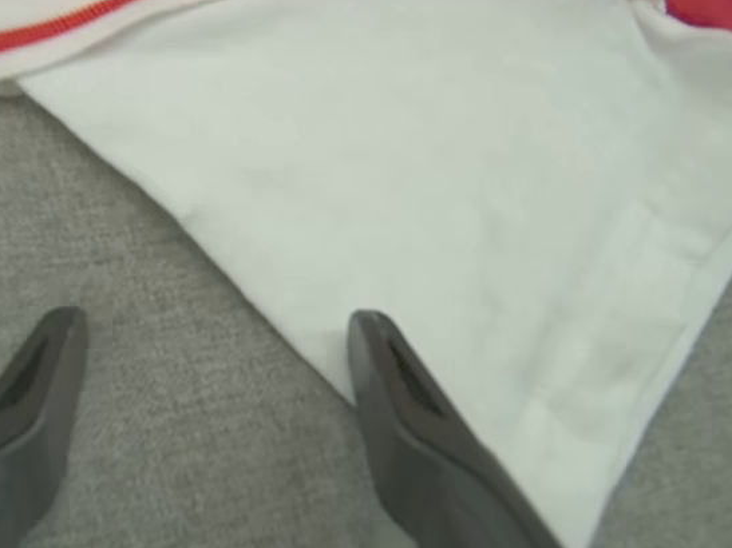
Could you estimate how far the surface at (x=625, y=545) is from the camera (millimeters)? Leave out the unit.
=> 121
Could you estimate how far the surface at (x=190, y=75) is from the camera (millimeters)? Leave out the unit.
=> 115
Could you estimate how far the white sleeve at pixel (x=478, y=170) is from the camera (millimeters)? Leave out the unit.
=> 141
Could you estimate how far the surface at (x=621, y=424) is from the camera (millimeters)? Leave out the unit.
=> 130
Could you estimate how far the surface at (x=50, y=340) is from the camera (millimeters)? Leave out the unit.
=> 82
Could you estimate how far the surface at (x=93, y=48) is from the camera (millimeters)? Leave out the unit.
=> 108
